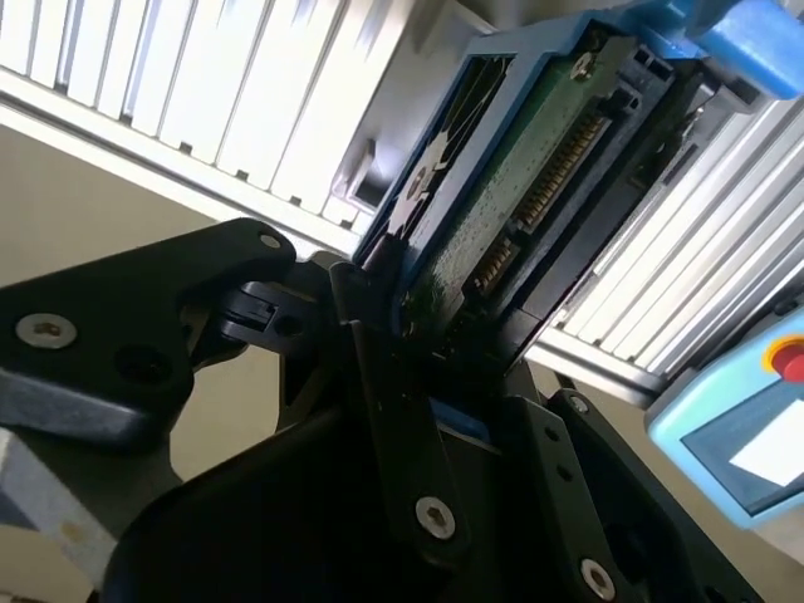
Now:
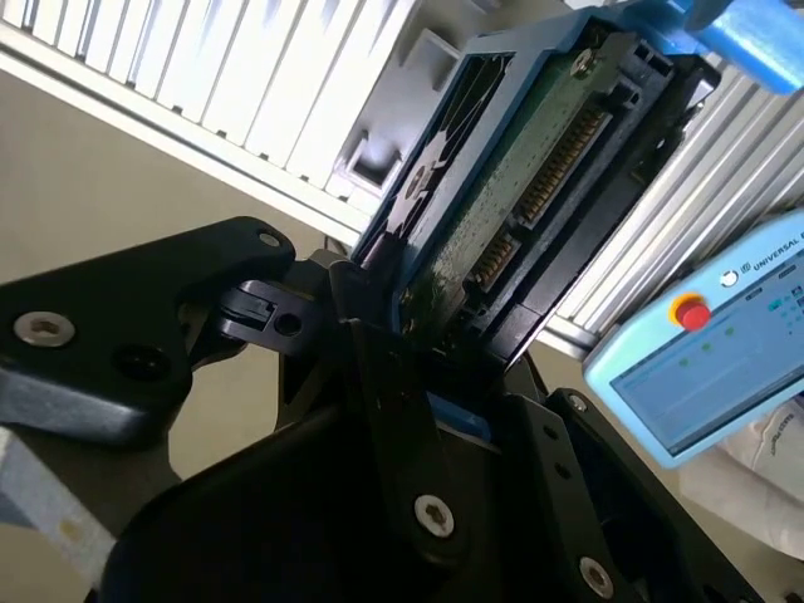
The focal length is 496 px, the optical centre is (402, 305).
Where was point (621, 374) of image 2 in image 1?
[695, 430]
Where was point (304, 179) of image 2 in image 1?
[295, 201]
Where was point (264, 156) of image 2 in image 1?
[242, 175]
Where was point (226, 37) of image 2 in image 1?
[180, 20]
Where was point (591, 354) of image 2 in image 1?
[657, 403]
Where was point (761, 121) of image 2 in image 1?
out of view
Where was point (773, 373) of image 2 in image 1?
out of view
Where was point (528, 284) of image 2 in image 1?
moved
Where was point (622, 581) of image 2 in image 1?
on the gripper
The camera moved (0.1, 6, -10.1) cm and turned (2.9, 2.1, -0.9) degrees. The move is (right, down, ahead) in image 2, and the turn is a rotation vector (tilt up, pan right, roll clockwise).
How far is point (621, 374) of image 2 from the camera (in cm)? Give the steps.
Match in image 1: (695, 430)
Lens distortion: small
Corrected for the turn = (695, 430) rotated by (-2.9, -2.1, 0.9) degrees = (673, 459)
Shift in y = 459 − 374 = 85 px
Pixels from centre = 459 − 305 = 154 px
Depth = (focal length × move down − pixels from centre × move ahead) ÷ shift = (496 × 6 − 154 × (-10.1)) ÷ 85 = (2976 − (-1555.4)) ÷ 85 = 4531.4 ÷ 85 = 53.3 cm
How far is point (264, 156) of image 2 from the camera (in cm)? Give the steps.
Match in image 1: (242, 175)
Lens distortion: small
Corrected for the turn = (242, 175) rotated by (-2.9, -2.1, 0.9) degrees = (226, 197)
Shift in y = 197 − 156 = 41 px
Pixels from centre = 197 − 305 = -108 px
Depth = (focal length × move down − pixels from centre × move ahead) ÷ shift = (496 × 6 − (-108) × (-10.1)) ÷ 41 = (2976 − 1090.8) ÷ 41 = 1885.2 ÷ 41 = 46.0 cm
